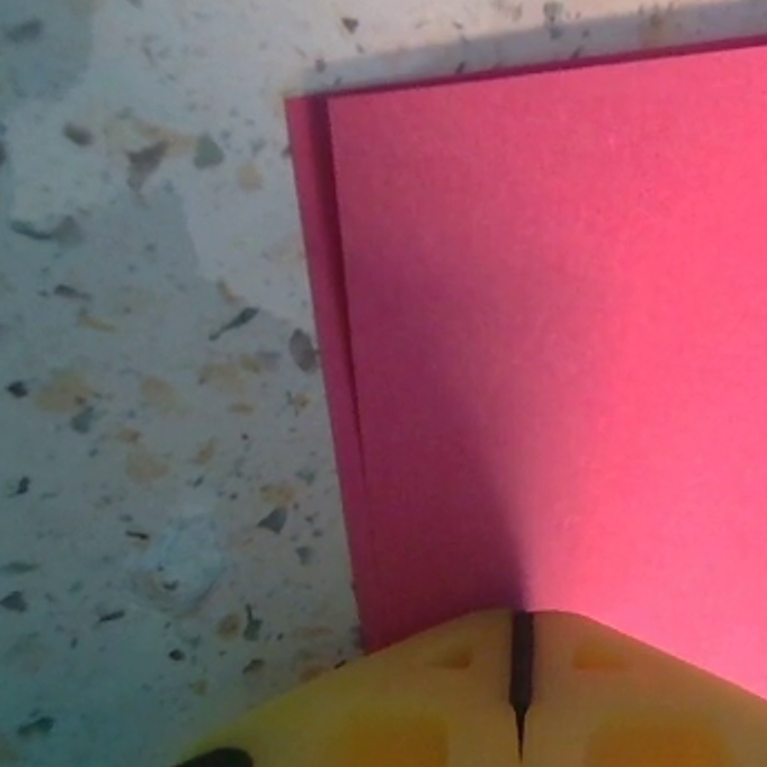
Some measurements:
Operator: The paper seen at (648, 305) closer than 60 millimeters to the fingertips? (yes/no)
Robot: Yes
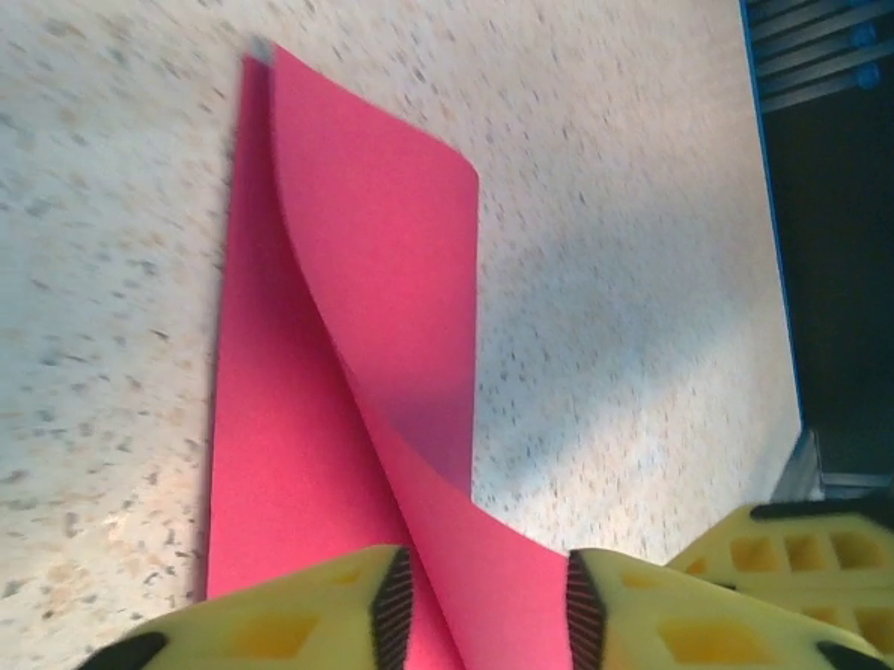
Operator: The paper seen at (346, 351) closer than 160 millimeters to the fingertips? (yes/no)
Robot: Yes
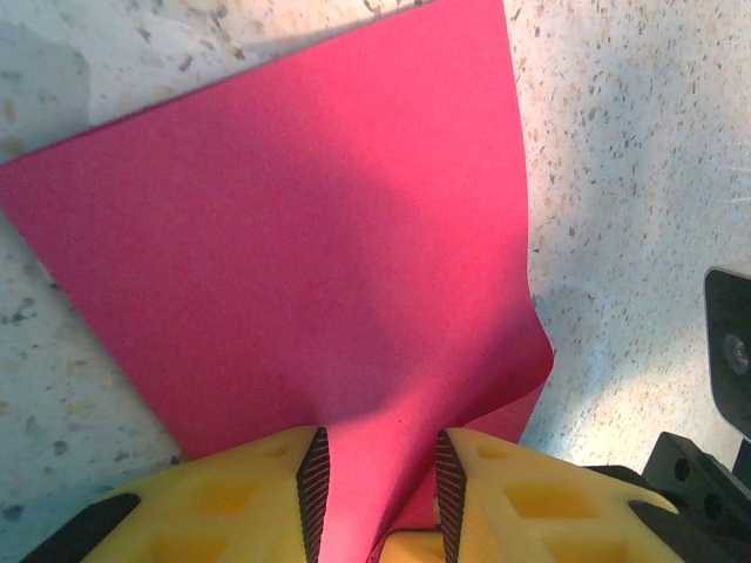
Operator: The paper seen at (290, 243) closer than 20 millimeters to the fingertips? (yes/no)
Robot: No
